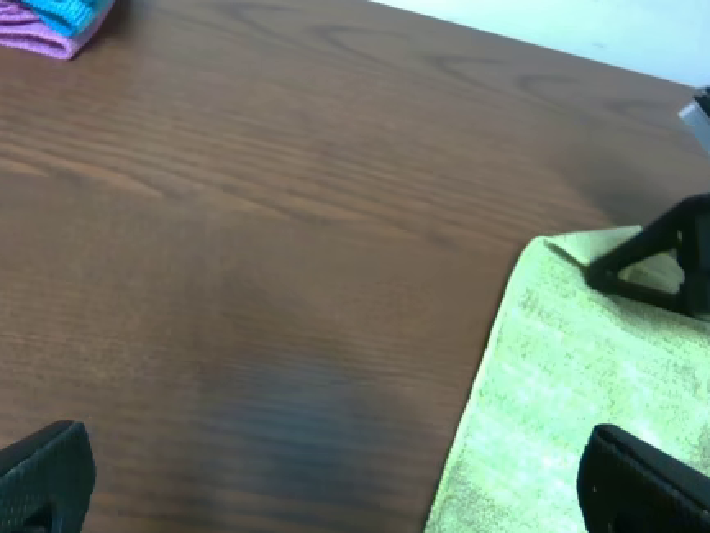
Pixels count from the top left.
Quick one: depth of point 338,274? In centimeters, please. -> Approximately 29.9cm
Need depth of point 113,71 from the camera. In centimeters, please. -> Approximately 36.3cm
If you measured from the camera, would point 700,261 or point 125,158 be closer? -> Point 700,261
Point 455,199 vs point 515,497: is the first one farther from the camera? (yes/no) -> Yes
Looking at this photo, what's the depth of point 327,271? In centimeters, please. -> Approximately 29.7cm
